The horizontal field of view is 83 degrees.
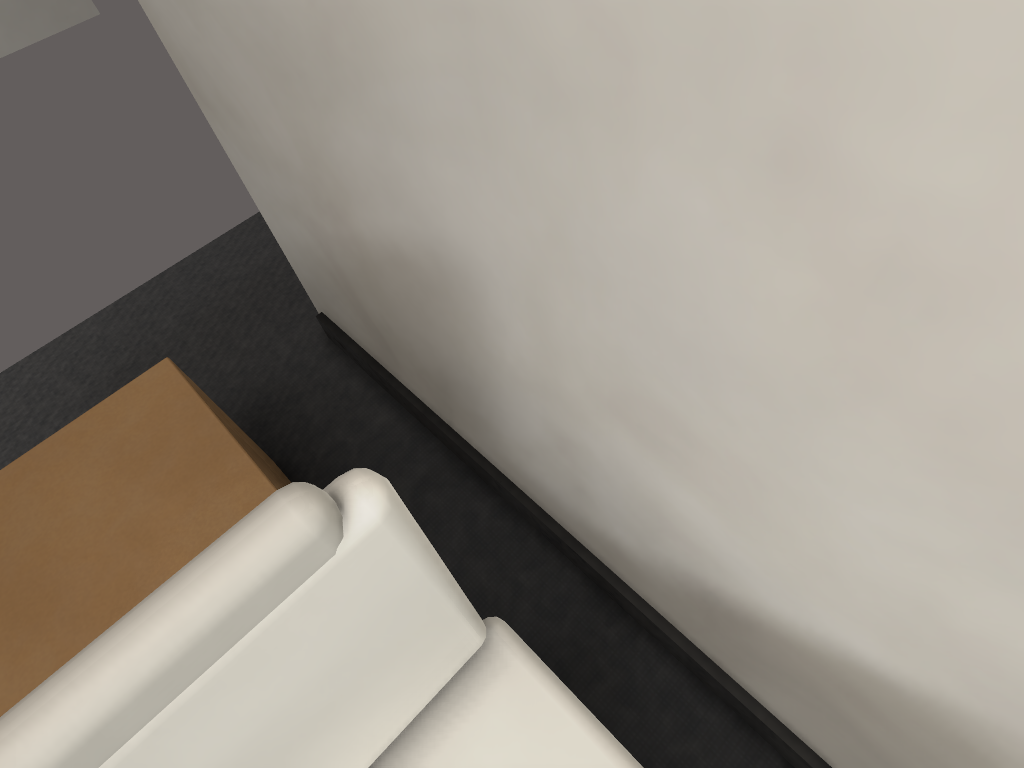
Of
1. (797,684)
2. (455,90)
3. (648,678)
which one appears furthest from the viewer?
(648,678)

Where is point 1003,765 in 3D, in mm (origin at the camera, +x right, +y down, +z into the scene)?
(439, 341, 516)

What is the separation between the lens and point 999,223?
0.242 m

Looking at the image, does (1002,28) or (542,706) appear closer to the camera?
(1002,28)

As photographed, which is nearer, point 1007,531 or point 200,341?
point 1007,531

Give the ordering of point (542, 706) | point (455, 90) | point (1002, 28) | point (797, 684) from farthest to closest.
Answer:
point (797, 684) > point (542, 706) > point (455, 90) > point (1002, 28)

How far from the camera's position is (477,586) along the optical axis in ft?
3.801

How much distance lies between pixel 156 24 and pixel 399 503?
99.7cm

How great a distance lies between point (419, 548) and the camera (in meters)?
0.389

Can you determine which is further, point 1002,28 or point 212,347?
point 212,347

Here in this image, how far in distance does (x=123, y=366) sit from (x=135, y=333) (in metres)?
0.115

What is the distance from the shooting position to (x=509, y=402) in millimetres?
862

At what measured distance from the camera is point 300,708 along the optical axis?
0.391 metres

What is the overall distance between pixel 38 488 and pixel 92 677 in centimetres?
84.6

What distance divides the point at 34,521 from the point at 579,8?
1.012 meters

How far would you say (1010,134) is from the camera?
8.65 inches

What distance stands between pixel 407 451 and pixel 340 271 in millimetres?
456

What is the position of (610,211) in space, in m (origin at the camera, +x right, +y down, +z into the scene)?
(0.071, -0.124, 0.416)

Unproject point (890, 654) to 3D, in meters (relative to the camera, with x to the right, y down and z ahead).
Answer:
(0.350, 0.250, 0.533)

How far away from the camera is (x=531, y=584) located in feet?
3.775

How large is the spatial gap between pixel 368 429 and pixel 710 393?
105.0 cm

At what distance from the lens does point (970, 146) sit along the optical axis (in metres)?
0.232

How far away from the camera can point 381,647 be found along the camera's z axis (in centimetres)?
43.6
